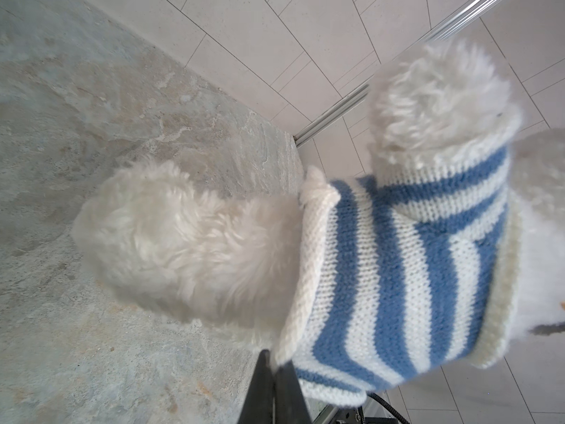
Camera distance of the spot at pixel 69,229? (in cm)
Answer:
about 24.8 cm
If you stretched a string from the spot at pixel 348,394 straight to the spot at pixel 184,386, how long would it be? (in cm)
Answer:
about 25.5 cm
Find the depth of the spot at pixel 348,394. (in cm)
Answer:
about 10.8 cm
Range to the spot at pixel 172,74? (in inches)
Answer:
about 19.1 in
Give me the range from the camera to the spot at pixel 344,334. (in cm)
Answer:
about 8.9 cm
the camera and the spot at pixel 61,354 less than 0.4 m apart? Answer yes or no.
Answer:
yes
